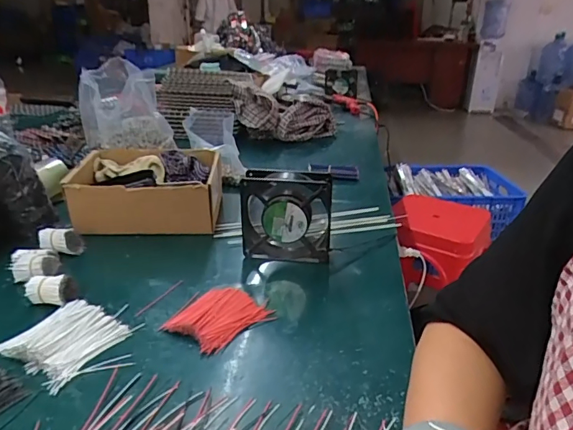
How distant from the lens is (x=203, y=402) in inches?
16.26

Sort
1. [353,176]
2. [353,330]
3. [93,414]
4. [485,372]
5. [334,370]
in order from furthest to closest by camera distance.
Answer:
1. [353,176]
2. [353,330]
3. [334,370]
4. [93,414]
5. [485,372]

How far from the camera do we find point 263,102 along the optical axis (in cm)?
124.3

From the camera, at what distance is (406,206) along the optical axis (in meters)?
1.511

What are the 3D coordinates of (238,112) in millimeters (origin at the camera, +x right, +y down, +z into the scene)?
(-125, -267, 1206)

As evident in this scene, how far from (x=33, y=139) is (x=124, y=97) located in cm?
51.1

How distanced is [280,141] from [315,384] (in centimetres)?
83.0

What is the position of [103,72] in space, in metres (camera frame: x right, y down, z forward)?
(-0.296, -0.231, 0.752)

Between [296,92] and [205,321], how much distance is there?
5.270ft

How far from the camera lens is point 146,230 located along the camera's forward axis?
2.319ft

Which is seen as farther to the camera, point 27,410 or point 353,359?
point 353,359

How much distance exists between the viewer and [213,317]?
1.669 feet

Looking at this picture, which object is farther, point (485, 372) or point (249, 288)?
point (249, 288)

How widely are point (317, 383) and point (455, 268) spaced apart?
3.198ft

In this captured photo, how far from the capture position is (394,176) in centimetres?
210.7

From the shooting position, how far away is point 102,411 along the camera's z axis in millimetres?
398

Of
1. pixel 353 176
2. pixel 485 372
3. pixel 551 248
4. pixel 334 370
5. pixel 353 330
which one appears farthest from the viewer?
pixel 353 176

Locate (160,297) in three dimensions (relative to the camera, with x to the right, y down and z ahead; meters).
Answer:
(-0.153, 0.100, 0.566)

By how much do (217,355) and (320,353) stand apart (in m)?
0.106

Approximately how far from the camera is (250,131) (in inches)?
47.77

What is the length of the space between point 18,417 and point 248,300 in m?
0.248

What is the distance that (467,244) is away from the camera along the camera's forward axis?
131.8cm

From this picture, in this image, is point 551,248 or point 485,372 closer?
point 551,248
